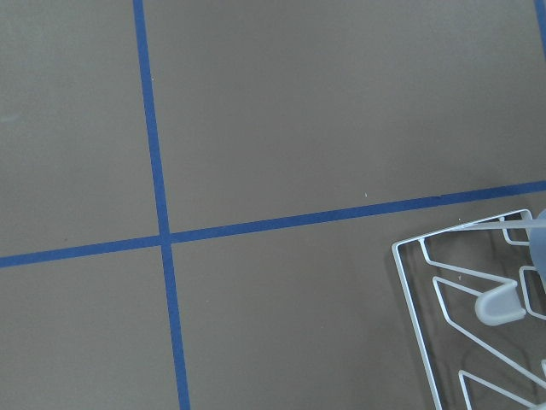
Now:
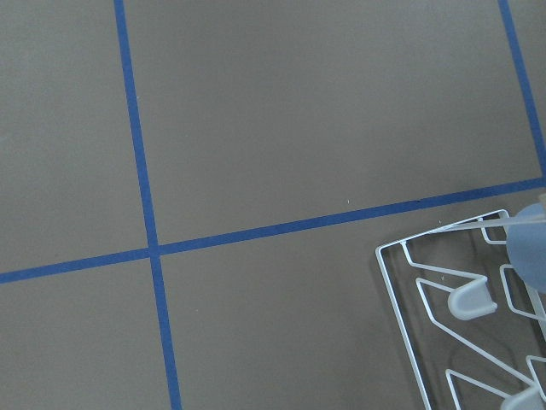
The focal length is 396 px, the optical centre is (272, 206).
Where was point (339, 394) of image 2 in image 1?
[348, 390]
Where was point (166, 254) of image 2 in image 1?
[178, 242]
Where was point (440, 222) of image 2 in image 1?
[460, 220]
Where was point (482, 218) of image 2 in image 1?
[504, 217]
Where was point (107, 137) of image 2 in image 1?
[119, 119]
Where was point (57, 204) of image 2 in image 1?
[67, 187]
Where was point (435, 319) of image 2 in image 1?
[450, 319]
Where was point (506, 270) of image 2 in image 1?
[526, 271]
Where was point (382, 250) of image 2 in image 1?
[399, 247]
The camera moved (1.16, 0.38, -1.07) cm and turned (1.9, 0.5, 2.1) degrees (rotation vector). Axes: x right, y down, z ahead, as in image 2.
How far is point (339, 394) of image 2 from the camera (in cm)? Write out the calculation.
Match in image 1: (348, 390)
Lens distortion: small
With the camera's turn undone = (348, 390) rotated by (-1.9, -0.5, -2.1) degrees = (353, 403)
Parallax in x = 353 − 339 = 14 px
Pixels from centre = 353 − 272 = 81 px
Depth = (focal length × move right − pixels from centre × move ahead) / parallax = (396 × 1.16 − 81 × (-1.07)) / 14 = (459.36 − (-86.67)) / 14 = 546.03 / 14 = 39.0 cm
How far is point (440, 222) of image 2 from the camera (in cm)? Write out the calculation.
Match in image 1: (460, 220)
Lens distortion: small
With the camera's turn undone = (460, 220) rotated by (-1.9, -0.5, -2.1) degrees = (457, 226)
Parallax in x = 457 − 440 = 17 px
Pixels from centre = 457 − 272 = 185 px
Depth = (focal length × move right − pixels from centre × move ahead) / parallax = (396 × 1.16 − 185 × (-1.07)) / 17 = (459.36 − (-197.95)) / 17 = 657.31 / 17 = 38.7 cm
